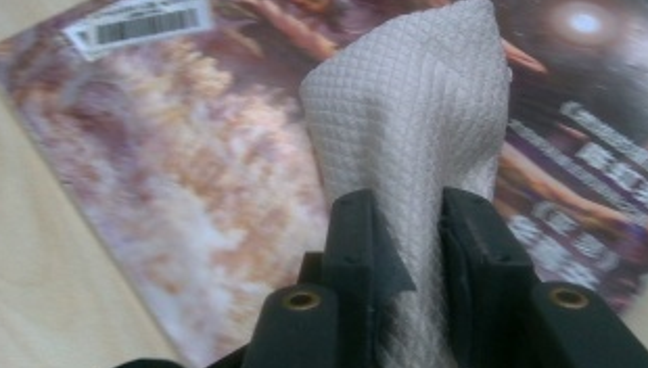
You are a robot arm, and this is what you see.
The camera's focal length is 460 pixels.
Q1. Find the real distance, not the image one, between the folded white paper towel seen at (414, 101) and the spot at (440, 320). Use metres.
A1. approx 0.043 metres

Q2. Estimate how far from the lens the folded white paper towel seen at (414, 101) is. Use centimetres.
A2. About 9.2 centimetres from the camera.

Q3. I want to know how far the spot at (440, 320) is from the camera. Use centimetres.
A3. Maybe 7.9 centimetres.

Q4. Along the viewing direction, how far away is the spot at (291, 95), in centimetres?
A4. About 14.0 centimetres from the camera.

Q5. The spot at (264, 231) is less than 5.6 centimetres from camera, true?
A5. No.

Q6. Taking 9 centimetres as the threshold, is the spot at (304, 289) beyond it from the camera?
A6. No.

